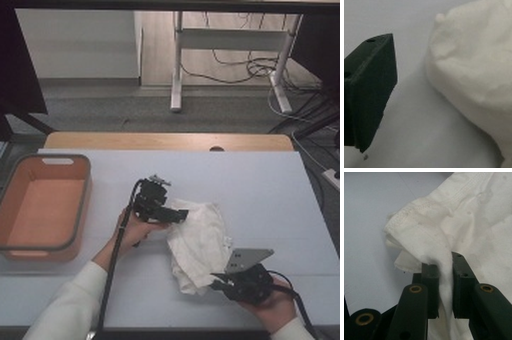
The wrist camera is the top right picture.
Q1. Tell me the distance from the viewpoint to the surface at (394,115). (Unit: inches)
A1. 4.9

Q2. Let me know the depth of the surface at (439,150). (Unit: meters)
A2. 0.122

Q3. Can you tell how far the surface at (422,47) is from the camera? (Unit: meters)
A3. 0.138

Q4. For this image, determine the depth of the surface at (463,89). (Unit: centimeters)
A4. 10.0

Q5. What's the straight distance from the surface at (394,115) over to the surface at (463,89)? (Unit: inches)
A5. 1.7

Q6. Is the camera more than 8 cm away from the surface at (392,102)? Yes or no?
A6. yes

